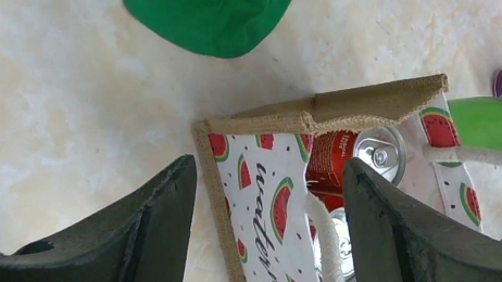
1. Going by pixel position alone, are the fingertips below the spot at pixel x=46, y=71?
Yes.
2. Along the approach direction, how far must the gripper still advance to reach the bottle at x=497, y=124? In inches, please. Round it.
Estimated 7 inches.
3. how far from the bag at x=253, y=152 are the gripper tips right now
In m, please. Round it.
Roughly 0.15 meters.
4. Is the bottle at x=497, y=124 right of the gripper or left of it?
My answer: right.
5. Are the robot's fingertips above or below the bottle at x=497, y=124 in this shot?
The robot's fingertips appear below the bottle at x=497, y=124 in the shot.
